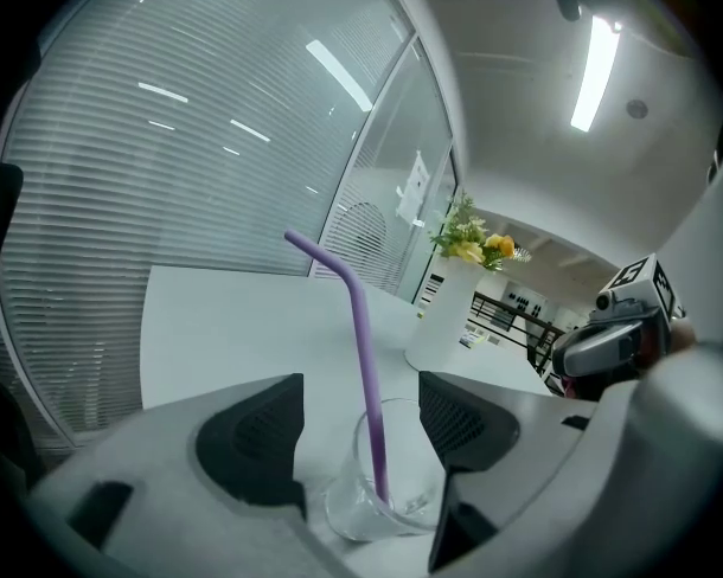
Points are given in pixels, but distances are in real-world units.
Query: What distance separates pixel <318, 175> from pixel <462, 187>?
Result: The distance of pixel <318, 175> from pixel <462, 187> is about 2.661 m.
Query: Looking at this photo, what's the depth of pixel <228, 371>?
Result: The distance from the camera to pixel <228, 371> is 0.180 m.
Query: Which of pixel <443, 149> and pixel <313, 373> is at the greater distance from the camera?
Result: Depth comparison of pixel <443, 149> and pixel <313, 373>: the farther is pixel <443, 149>.
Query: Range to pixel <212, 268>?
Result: Relative to the camera, pixel <212, 268> sits at a depth of 0.449 m.
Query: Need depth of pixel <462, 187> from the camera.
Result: From the viewpoint of this photo, pixel <462, 187> is 2.302 m away.
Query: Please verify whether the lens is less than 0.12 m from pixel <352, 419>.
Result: No
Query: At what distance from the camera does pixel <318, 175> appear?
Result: Pixel <318, 175> is at a depth of 0.604 m.
